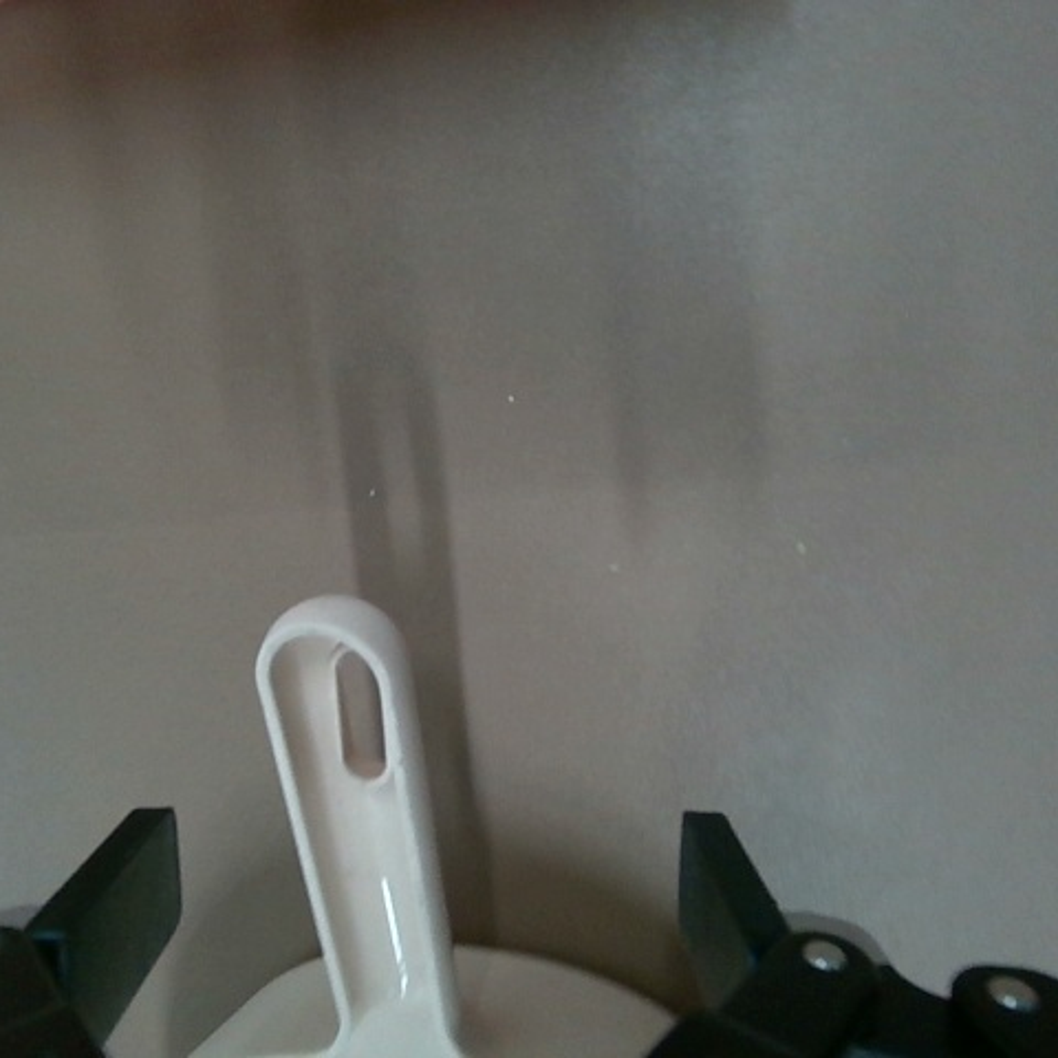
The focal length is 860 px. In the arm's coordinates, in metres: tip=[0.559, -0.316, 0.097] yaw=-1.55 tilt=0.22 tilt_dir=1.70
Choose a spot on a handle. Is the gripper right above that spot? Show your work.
Handle: pixel (351, 781)
Spot straight below the gripper: (522, 701)
Offset right in the image: about -0.022 m
Offset up in the image: about 0.008 m (as if seen from straight overhead; perspective puts the point's pixel below the landing spot)
Image right, in the arm's axes = (cos(yaw), sin(yaw)) = (cos(-1.55), sin(-1.55)) = (0.021, -1.000)
Image up, in the arm's axes = (-sin(yaw), cos(yaw)) = (1.000, 0.021)
Move = offset right * image right + offset up * image up = -0.022 * (0.021, -1.000) + 0.008 * (1.000, 0.021) = (0.008, 0.022) m
Target = tip + move = (0.559, -0.316) + (0.008, 0.022) = (0.567, -0.294) m
Length of the move = sqrt(0.008^2 + 0.022^2) = 0.023 m
Lined up (within 0.02 m)? 0.023 >= 0.02, so no
